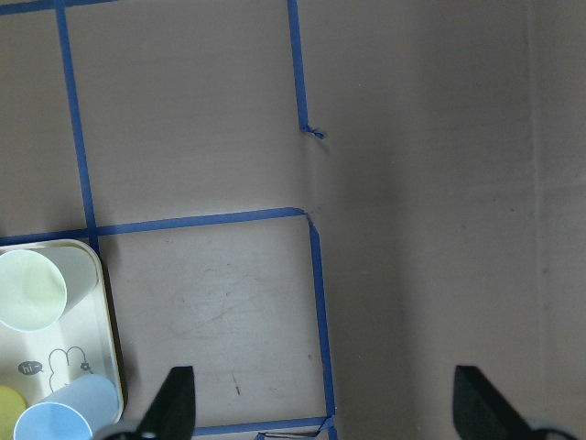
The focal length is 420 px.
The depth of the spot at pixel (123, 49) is 17.2 inches.
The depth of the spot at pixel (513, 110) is 17.3 inches.
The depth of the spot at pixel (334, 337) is 18.4 inches.
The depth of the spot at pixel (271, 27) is 17.0 inches.
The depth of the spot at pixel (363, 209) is 17.8 inches.
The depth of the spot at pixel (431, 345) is 18.4 inches.
